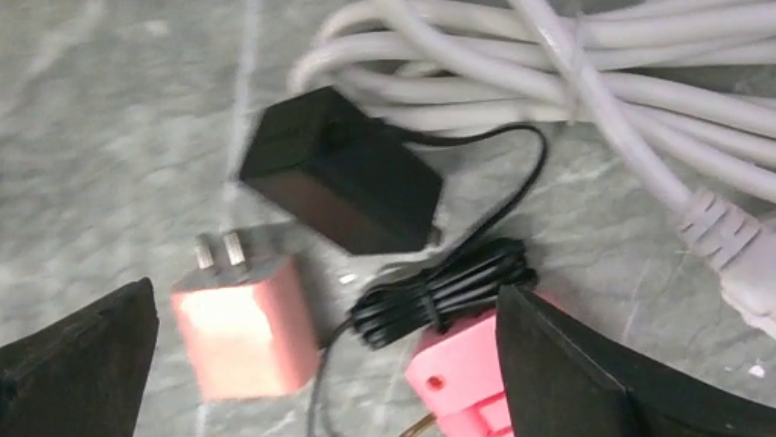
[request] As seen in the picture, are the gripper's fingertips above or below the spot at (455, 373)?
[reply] above
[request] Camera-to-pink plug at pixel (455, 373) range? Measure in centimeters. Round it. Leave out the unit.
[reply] 22
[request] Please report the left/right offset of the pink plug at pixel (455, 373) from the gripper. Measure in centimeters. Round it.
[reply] 4 to the right
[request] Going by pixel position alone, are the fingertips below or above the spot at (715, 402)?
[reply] above
